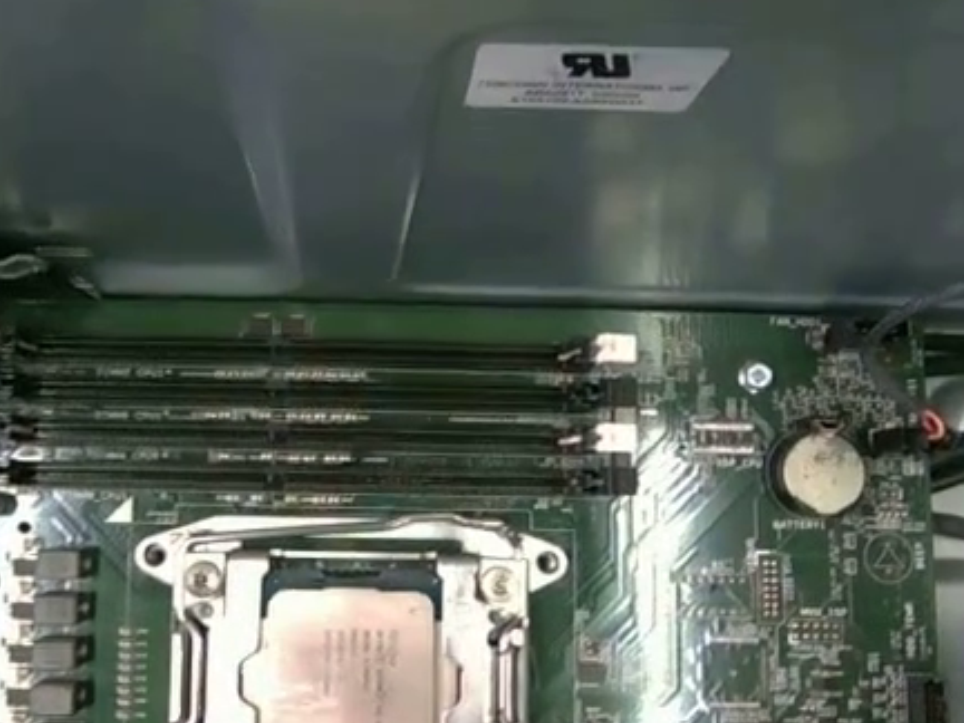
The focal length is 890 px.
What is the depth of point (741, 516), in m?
0.22
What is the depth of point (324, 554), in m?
0.21
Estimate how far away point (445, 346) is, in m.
0.22
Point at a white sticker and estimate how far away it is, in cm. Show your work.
Pixel: (516, 74)
Edge pixels: (472, 74), (708, 81)
Span in pixels = √((708 - 472)² + (81 - 74)²) = 236 px
Real span ≈ 3.0 cm
Depth = focal length · real span / span in pixels = 890 · 3.0 / 236 = 11.3 cm
